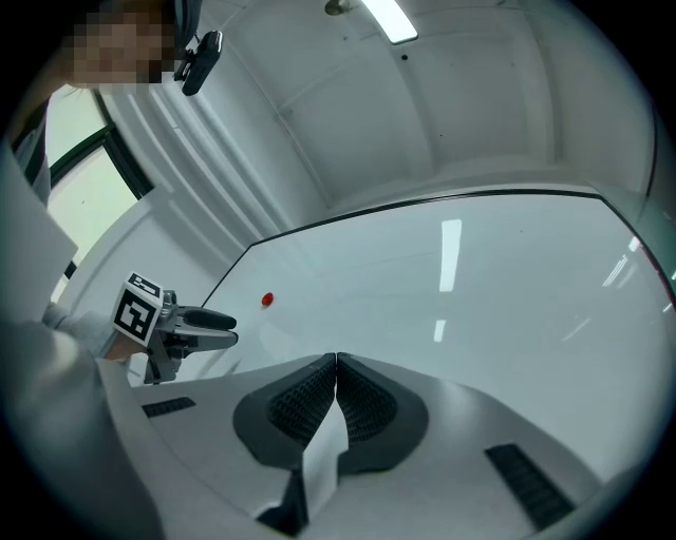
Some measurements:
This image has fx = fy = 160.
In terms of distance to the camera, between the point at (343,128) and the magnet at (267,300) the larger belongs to the point at (343,128).
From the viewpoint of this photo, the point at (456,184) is 117.0 cm away.
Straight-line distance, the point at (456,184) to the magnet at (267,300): 176.0 cm.
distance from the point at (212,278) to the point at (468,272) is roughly 137.7 cm
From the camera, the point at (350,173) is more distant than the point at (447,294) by 161.0 cm.
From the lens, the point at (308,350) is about 19.9 cm away.
